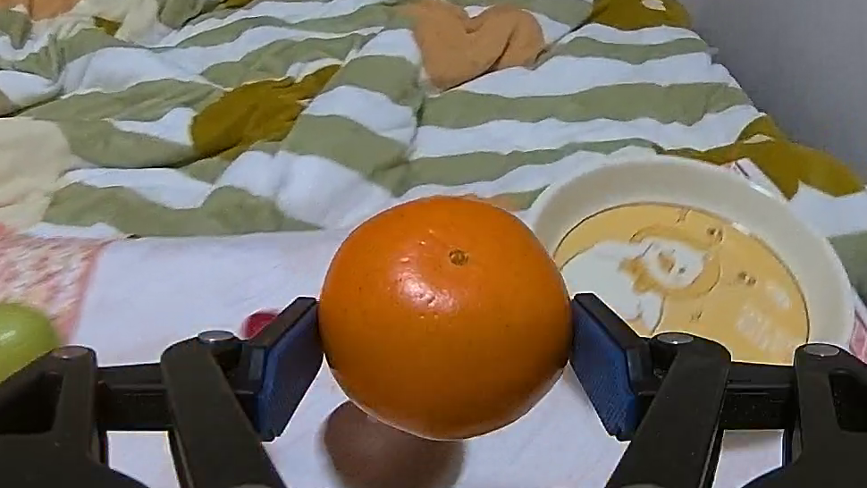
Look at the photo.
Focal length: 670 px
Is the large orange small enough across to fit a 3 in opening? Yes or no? Yes.
